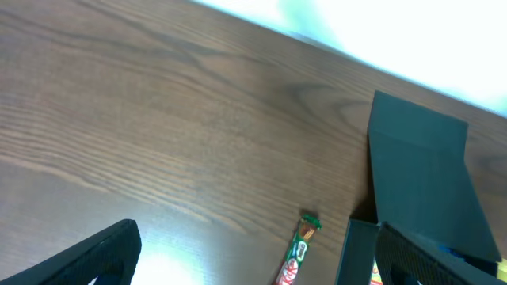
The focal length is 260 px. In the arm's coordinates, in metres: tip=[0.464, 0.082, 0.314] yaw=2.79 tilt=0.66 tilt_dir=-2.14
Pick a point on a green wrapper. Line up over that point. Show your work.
Green wrapper: pixel (309, 226)
Where the gripper would land: (220, 201)
Offset right in the picture: about 0.138 m
Offset up in the picture: about -0.036 m
Picture right, in the arm's axes = (cos(yaw), sin(yaw)) = (cos(2.79), sin(2.79)) = (-0.939, 0.344)
Picture up, in the arm's axes = (-sin(yaw), cos(yaw)) = (-0.344, -0.939)
Move = offset right * picture right + offset up * picture up = 0.138 * (-0.939, 0.344) + (-0.036) * (-0.344, -0.939) = (-0.117, 0.081) m
Goal = tip + move = (0.464, 0.082) + (-0.117, 0.081) = (0.347, 0.163) m
Length of the move = sqrt((-0.117)^2 + 0.081^2) = 0.142 m
Lined up to begin with (within 0.02 m)? 0.142 >= 0.02, so no
